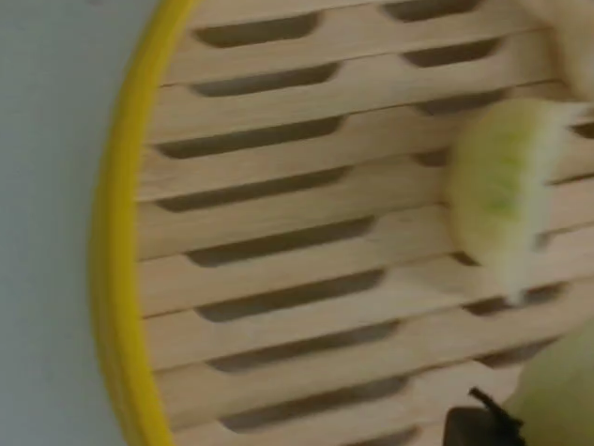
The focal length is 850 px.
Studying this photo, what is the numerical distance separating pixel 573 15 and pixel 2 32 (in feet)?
0.51

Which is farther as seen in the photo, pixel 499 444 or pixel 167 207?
pixel 167 207

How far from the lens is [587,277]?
240 mm

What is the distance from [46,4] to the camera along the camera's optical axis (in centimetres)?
23.3

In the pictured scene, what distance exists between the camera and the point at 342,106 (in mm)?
223

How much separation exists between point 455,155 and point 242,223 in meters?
0.06

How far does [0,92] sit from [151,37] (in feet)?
0.23

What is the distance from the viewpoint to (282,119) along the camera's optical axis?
0.22 meters

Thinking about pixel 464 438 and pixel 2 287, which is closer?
pixel 464 438

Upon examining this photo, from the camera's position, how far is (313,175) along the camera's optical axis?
221 millimetres

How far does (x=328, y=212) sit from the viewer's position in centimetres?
21.9

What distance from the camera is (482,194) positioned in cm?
22.7

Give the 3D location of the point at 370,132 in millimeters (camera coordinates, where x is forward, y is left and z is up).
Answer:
(224, -19, 24)

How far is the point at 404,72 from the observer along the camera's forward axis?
9.00 inches

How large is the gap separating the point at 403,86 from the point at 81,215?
3.66 inches

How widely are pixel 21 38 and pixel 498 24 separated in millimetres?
130

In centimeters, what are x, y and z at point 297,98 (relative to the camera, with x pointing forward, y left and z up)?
(21.9, 0.0, 3.2)

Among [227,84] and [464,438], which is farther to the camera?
[227,84]

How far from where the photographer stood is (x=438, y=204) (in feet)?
0.75

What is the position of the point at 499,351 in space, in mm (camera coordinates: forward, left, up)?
(228, -54, -34)

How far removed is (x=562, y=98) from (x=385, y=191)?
61 mm
